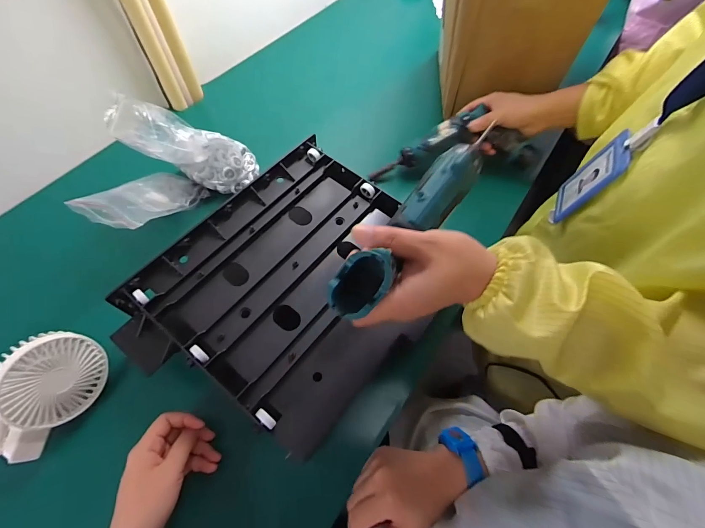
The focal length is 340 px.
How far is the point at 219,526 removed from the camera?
0.380m

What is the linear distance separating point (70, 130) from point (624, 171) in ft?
2.982

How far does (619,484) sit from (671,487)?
2.6 centimetres

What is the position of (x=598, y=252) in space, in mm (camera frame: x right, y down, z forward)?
(274, -12, 377)

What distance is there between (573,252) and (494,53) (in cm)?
39.4

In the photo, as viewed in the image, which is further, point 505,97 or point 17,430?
point 505,97

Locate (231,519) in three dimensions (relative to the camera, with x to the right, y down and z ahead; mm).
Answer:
(-138, 290, 384)

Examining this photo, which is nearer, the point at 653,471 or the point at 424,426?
the point at 653,471

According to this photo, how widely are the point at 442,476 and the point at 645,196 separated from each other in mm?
349

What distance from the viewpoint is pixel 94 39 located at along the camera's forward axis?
1.924ft

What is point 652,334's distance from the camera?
0.233 m

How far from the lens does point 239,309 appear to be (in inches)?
15.45

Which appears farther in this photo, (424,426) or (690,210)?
(424,426)

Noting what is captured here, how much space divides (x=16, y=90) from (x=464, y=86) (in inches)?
30.94

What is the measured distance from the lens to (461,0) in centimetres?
54.3

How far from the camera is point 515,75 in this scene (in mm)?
599

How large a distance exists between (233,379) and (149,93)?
639mm

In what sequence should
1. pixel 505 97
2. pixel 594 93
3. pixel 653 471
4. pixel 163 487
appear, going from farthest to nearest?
pixel 505 97
pixel 594 93
pixel 163 487
pixel 653 471

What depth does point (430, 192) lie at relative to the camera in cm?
30.1

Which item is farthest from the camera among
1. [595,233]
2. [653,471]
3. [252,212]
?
[252,212]

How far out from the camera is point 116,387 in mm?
452

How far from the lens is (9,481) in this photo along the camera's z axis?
1.352ft

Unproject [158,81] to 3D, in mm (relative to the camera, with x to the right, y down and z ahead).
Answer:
(-391, -368, 679)
